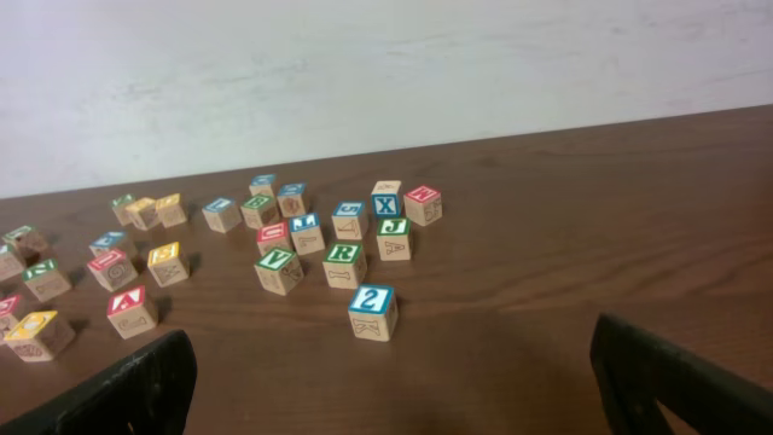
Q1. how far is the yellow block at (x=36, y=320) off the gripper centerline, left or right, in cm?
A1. Left by 30.5 cm

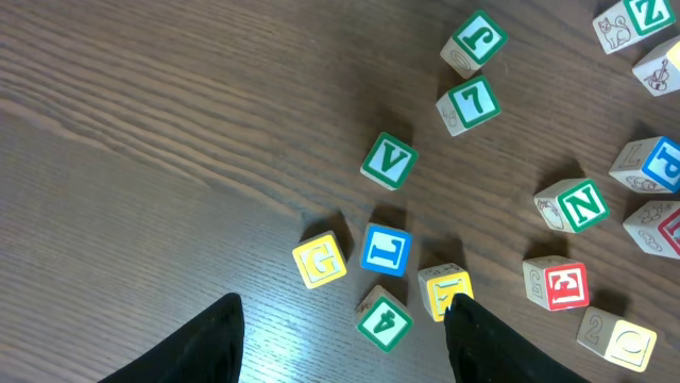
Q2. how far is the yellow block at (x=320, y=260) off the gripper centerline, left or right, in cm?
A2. Left by 1.5 cm

